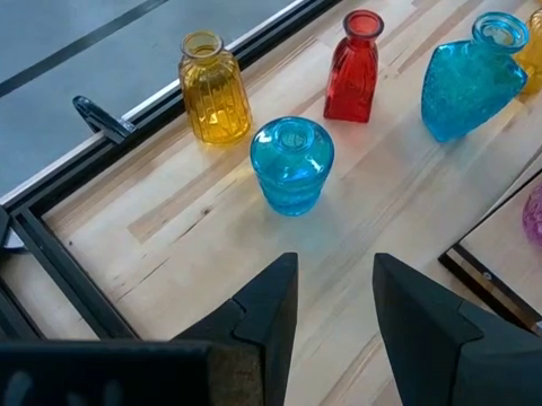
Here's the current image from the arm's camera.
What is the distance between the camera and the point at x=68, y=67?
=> 1651 millimeters.
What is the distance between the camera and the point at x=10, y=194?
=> 375 millimeters.
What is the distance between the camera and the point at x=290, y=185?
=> 294 millimeters.
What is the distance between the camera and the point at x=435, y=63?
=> 333 millimeters.
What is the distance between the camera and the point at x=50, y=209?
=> 378 millimeters.
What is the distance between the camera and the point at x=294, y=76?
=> 441 millimeters.
